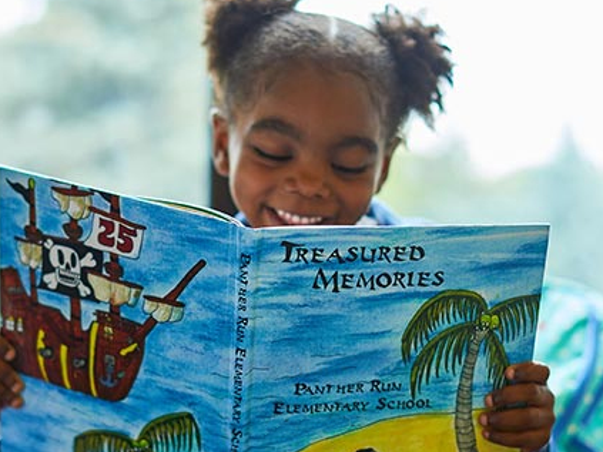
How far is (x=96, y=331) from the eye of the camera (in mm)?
952

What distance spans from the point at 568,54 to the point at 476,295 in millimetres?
1393

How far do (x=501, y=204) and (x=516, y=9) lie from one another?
1874 mm

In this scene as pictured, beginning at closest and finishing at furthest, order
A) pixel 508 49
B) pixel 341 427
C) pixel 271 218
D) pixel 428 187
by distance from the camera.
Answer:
pixel 341 427 → pixel 271 218 → pixel 508 49 → pixel 428 187

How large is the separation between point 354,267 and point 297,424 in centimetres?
16

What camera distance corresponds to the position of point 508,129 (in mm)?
2494

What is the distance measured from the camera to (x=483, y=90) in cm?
221

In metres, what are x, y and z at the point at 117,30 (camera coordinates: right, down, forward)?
(-0.97, -1.03, 5.03)

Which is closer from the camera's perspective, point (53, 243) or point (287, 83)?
point (53, 243)

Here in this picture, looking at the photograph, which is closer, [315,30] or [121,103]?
[315,30]

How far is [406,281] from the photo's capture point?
0.90 metres

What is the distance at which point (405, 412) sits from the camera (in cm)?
93

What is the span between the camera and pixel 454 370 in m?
0.94

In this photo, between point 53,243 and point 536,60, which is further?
point 536,60

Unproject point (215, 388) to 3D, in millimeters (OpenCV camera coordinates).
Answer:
(-79, 150, 871)

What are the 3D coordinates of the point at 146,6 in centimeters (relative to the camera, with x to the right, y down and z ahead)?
(-81, -114, 498)

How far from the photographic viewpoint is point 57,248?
3.16 feet

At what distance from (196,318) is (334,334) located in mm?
131

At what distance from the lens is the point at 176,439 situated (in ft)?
3.00

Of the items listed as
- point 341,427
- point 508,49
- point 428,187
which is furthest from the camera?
point 428,187

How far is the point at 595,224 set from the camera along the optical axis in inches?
135

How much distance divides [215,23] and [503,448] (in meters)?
0.67

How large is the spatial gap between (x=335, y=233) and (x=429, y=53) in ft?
1.63
